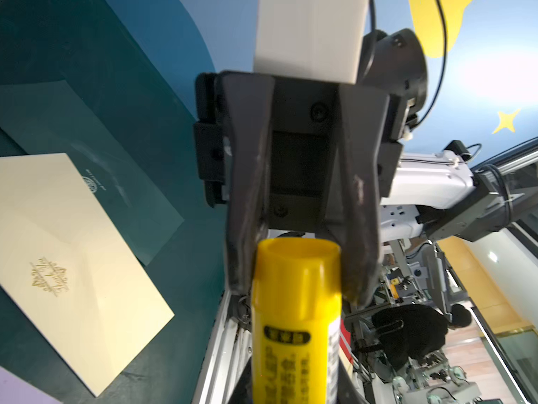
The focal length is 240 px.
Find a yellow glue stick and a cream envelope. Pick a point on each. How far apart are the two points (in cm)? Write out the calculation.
Yellow glue stick: pixel (302, 308), depth ≈ 5.9 cm
Cream envelope: pixel (36, 228), depth ≈ 22.1 cm
Difference in the image plane ≈ 24.3 cm
Depth difference = 22.1 - 5.9 = 16.2 cm
Straight-line distance = √(difference in the image plane² + depth difference²) = √(24.3² + 16.2²) = 29.2 cm
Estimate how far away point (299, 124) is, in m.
0.106
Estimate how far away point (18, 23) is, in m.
0.276
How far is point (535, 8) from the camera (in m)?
0.487
